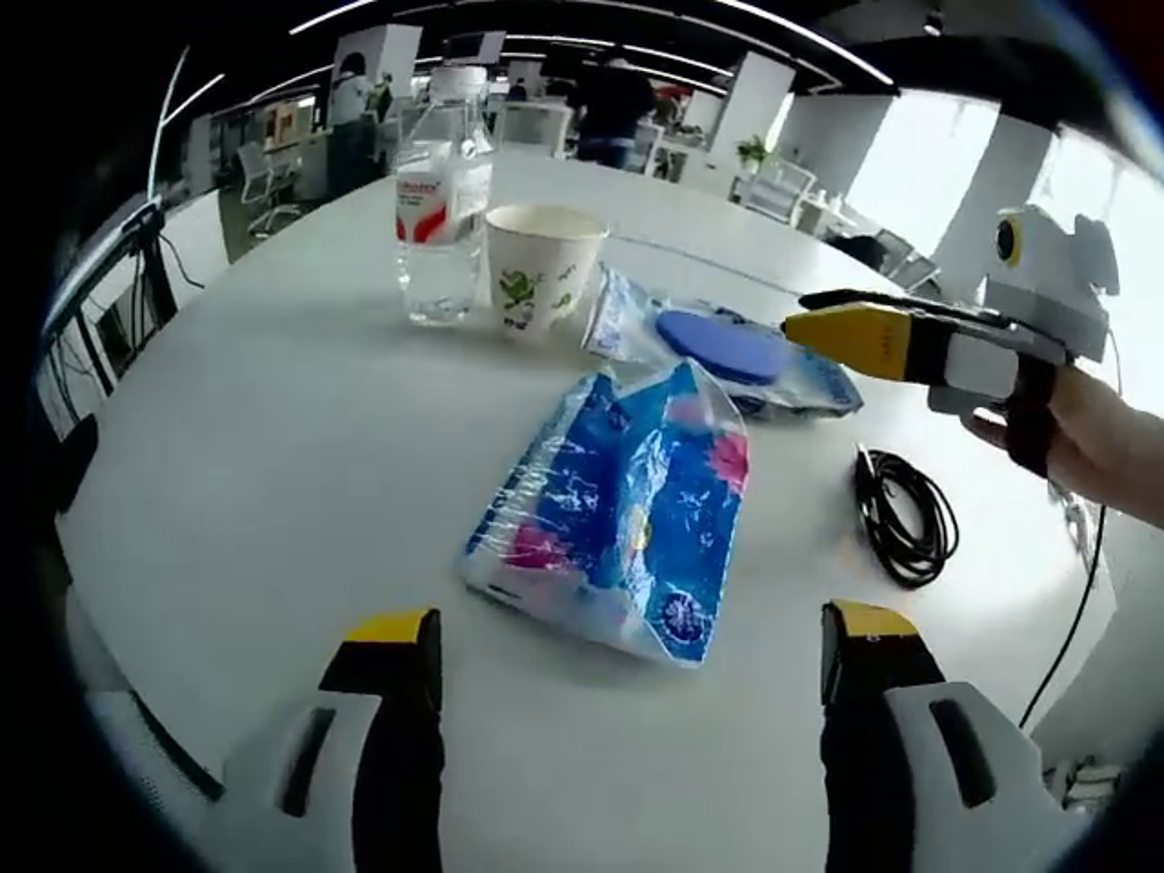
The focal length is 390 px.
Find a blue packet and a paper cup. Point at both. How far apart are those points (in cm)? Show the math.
Blue packet: pixel (604, 535), depth: about 15.2 cm
Paper cup: pixel (539, 246), depth: about 18.5 cm
Gap across the image: about 14.9 cm
Depth gap = 18.5 - 15.2 = 3.3 cm
Distance = sqrt(gap across the image^2 + depth gap^2) = sqrt(14.9^2 + 3.3^2) = 15.3 cm
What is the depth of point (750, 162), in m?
2.454
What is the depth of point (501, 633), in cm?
13.1
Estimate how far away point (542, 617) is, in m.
0.133
